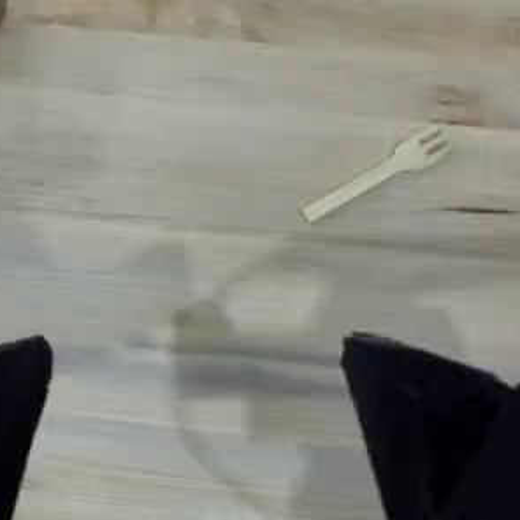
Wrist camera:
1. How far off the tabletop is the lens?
0.469m
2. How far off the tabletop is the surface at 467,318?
0.000m
